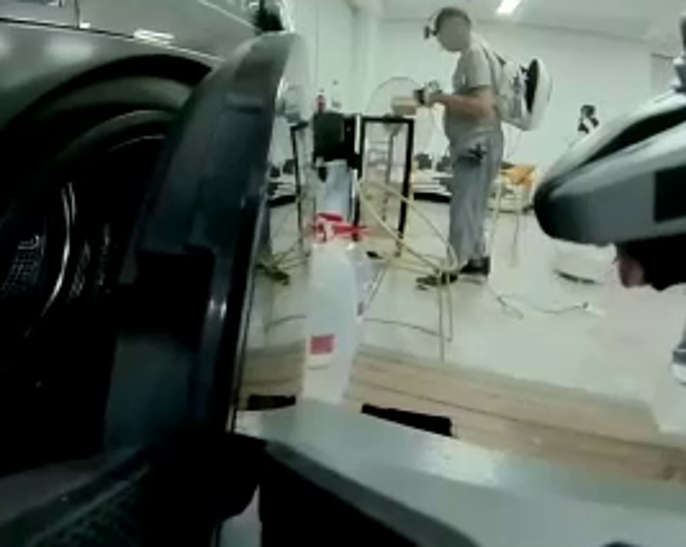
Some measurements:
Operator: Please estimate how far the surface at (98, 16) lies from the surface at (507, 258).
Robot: 378.8 cm
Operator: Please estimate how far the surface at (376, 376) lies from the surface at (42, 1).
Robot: 138.7 cm
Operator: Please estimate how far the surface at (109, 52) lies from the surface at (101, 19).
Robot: 2.0 cm
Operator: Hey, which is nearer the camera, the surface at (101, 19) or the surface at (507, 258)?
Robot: the surface at (101, 19)
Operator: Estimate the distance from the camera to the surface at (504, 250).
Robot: 379.2 cm
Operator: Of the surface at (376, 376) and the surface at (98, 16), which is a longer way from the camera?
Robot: the surface at (376, 376)
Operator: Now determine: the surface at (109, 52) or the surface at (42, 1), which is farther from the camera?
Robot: the surface at (109, 52)
